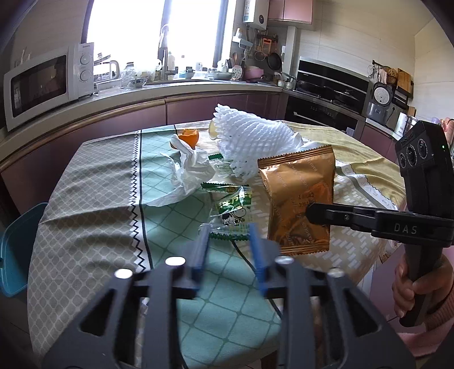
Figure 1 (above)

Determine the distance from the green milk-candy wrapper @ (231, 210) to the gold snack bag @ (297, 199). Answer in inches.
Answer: Approximately 2.7 in.
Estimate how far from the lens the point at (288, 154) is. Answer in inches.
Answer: Approximately 7.1 in.
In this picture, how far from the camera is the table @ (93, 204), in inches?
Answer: Approximately 7.0 in.
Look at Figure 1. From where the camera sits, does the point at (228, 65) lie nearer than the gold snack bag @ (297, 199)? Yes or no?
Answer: No.
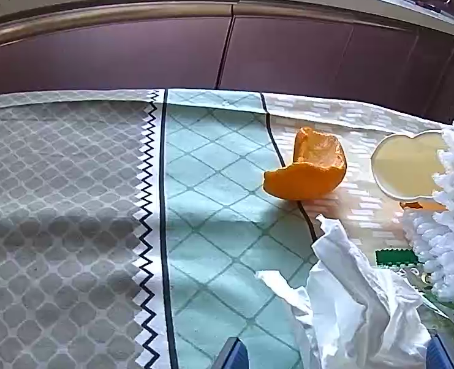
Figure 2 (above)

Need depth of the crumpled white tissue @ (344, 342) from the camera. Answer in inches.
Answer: Approximately 4.4 in.
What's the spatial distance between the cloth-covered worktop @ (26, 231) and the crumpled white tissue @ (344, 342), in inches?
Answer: Approximately 6.5 in.
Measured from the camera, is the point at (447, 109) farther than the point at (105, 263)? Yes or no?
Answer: Yes.
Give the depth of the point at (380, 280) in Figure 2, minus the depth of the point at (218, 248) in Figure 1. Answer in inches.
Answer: -1.6 in.
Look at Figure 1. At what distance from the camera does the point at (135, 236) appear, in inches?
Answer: Approximately 6.0 in.
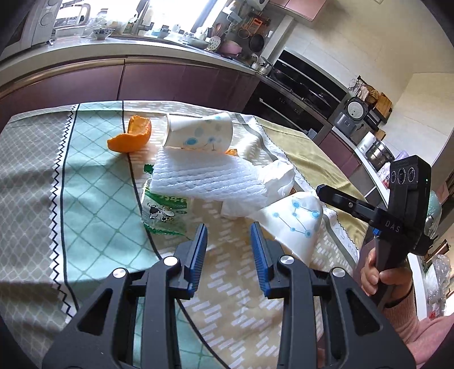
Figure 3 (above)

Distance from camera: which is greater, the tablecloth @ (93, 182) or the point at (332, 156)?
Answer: The point at (332, 156).
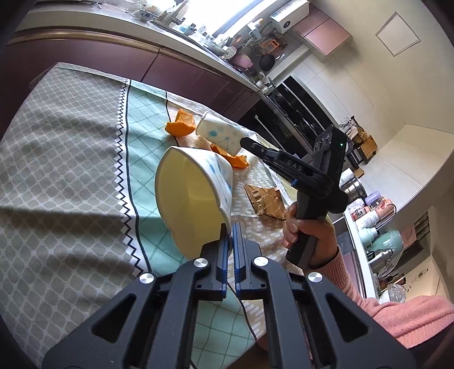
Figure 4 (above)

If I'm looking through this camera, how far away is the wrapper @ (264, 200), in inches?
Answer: Approximately 12.9 in.
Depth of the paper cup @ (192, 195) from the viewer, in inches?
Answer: Approximately 5.9 in.
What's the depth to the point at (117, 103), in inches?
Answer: Approximately 8.1 in.
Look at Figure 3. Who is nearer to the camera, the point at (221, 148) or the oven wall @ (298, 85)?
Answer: The point at (221, 148).
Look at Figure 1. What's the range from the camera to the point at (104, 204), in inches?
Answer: Approximately 7.1 in.
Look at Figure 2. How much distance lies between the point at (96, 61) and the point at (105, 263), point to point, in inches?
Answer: Approximately 15.8 in.
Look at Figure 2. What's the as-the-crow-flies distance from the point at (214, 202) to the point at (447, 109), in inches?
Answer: Approximately 65.9 in.
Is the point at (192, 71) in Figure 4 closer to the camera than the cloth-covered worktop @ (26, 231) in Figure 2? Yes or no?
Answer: No.
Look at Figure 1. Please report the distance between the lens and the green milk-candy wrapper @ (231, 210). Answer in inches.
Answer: Approximately 6.9 in.
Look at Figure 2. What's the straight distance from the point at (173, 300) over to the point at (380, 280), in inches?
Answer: Approximately 3.6 in.
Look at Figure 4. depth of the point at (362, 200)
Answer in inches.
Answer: Approximately 52.7 in.
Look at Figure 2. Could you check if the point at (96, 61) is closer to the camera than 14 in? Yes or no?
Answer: No.
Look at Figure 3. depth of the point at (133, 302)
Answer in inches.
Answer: Approximately 2.4 in.
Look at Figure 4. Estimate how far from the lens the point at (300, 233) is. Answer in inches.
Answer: Approximately 9.4 in.
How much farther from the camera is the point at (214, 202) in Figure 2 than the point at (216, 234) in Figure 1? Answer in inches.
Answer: 2.0 in.
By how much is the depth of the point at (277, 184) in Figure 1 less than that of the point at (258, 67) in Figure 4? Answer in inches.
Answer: 66.1 in.
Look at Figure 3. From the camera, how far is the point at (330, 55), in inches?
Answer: Approximately 55.3 in.
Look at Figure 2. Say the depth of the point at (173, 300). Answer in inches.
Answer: Approximately 6.5 in.
